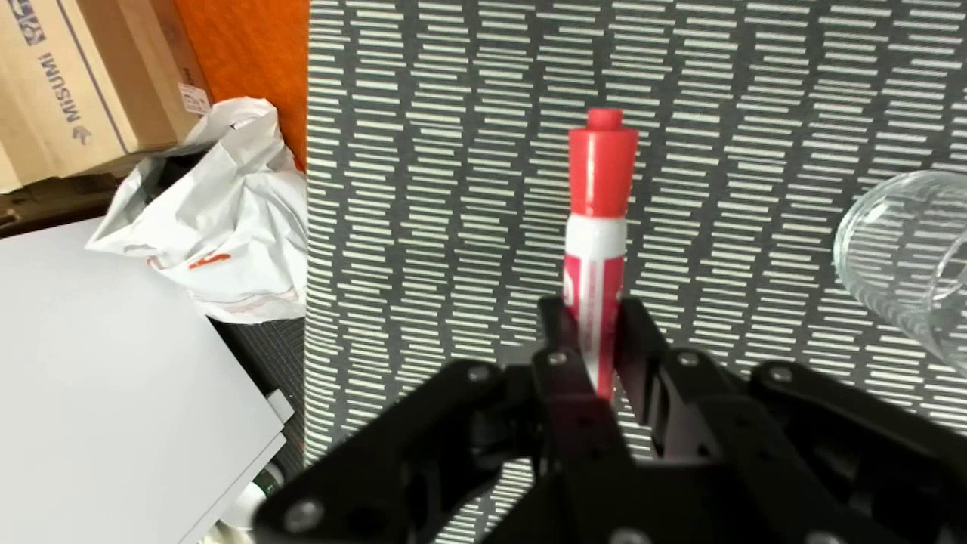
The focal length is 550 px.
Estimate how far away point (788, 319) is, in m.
0.319
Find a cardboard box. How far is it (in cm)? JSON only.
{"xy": [75, 83], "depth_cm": 73.2}
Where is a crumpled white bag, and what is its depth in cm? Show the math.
Pixel: (235, 220)
Opposite edges: (188, 292), (279, 129)
Apparent size = √((279 − 188)² + (292 − 129)²) = 187 px
True size ≈ 28.6 cm
Depth = focal length × true size ÷ apparent size = 550 × 28.6 ÷ 187 = 84.1 cm
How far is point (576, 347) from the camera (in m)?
0.134
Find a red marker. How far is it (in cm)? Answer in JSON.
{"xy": [600, 173], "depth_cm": 14.8}
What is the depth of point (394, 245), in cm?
33.6
